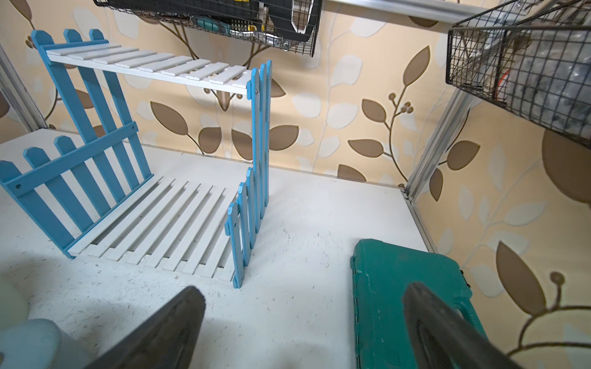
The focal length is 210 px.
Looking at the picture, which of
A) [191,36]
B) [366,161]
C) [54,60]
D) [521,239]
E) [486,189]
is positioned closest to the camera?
[54,60]

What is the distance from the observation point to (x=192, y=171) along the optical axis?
0.575 m

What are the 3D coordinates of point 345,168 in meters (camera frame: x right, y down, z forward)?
(0.141, -0.036, 0.649)

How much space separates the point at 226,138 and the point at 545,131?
0.665 m

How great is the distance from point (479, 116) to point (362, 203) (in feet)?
1.008

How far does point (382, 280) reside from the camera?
33.6cm

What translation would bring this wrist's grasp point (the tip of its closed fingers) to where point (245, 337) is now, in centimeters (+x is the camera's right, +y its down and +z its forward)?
(-8.0, 16.2, 20.4)

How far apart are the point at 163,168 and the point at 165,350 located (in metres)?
0.597

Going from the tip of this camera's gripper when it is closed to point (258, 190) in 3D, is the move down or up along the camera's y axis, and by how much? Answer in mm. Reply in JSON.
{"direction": "up", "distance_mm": 33}

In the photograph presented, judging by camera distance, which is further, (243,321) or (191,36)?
(191,36)

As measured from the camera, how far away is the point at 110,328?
28.7 centimetres

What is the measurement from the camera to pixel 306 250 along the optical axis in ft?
1.392

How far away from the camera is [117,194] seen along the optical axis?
1.398 feet

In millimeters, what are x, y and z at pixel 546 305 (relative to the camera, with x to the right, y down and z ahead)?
(349, 166, 293)

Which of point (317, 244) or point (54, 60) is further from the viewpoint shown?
point (317, 244)

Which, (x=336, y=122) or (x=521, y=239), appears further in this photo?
(x=336, y=122)

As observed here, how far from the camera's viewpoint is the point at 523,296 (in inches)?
12.64

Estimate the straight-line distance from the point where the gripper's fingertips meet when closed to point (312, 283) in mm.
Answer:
305

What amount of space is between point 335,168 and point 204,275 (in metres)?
0.446

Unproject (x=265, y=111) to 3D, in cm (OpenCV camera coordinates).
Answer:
(-5.8, -10.9, 34.8)

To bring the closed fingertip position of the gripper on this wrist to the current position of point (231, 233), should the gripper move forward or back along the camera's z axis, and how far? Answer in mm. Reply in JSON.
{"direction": "forward", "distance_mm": 173}

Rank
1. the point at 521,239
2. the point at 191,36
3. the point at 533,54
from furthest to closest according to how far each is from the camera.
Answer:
the point at 191,36 → the point at 521,239 → the point at 533,54

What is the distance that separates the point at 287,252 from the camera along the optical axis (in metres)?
0.415

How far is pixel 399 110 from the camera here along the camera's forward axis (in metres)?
0.550

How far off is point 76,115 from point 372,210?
0.614 metres

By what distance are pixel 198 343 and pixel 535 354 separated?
1.574ft

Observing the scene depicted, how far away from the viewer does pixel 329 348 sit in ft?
0.993
